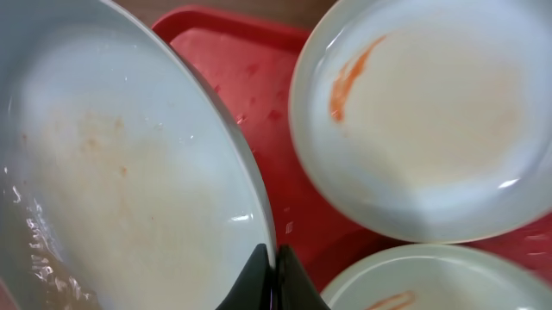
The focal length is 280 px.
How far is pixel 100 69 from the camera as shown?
4.09 inches

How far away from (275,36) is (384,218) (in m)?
0.169

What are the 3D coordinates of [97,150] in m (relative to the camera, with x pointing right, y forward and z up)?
(-0.073, 0.115, 0.002)

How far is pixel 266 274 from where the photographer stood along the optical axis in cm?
7.2

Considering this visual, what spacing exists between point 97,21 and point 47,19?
23 millimetres

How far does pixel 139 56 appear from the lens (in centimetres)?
9.6

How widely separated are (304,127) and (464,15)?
0.421ft

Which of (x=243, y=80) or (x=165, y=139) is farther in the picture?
(x=243, y=80)

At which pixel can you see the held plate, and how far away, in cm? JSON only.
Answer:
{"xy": [112, 172], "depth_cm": 11.4}

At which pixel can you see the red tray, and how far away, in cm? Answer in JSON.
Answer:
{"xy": [250, 70], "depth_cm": 24.5}

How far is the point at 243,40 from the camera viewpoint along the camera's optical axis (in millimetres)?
247

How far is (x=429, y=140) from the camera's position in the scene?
204 millimetres

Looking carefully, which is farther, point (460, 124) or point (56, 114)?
point (460, 124)

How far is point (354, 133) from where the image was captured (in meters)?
0.217

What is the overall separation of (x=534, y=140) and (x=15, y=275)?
0.954ft

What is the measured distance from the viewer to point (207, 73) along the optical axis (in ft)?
0.832

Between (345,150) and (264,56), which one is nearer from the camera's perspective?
(345,150)

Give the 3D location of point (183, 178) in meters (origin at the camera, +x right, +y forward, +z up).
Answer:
(-0.033, 0.102, -0.009)

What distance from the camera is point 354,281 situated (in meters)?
0.210
